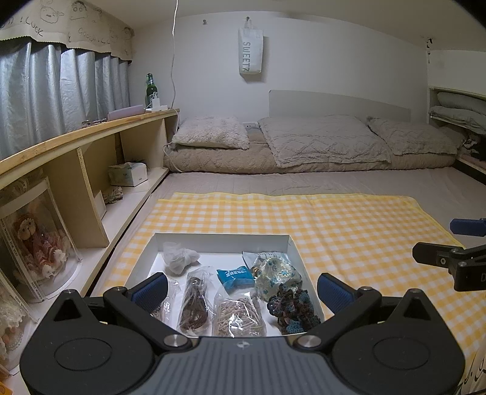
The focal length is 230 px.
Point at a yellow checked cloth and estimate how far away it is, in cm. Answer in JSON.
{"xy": [334, 224], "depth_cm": 63.7}
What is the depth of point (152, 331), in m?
0.065
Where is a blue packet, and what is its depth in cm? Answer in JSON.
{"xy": [235, 275], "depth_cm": 42.3}
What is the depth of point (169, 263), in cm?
43.6
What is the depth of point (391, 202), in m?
0.741
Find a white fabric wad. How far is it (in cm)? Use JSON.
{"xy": [179, 258], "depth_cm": 43.6}
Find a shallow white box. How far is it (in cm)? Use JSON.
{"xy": [219, 237], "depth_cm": 50.5}
